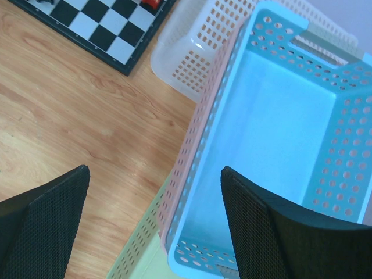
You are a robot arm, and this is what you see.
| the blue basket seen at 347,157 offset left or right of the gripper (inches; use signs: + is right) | 10 |
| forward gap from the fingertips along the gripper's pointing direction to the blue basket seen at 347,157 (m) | 0.11 |
